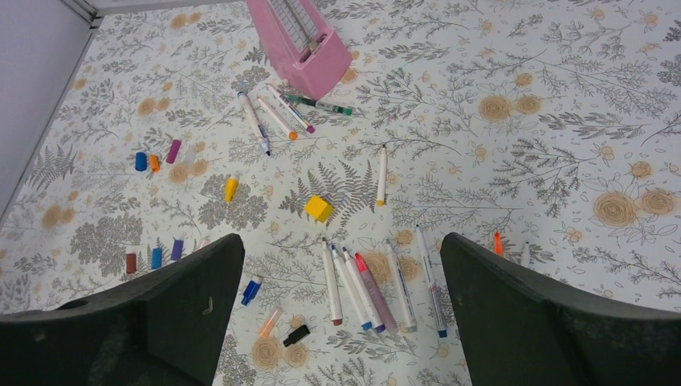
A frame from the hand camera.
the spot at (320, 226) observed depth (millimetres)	476
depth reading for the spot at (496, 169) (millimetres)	433
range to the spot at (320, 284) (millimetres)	450
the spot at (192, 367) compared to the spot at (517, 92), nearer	spot at (192, 367)
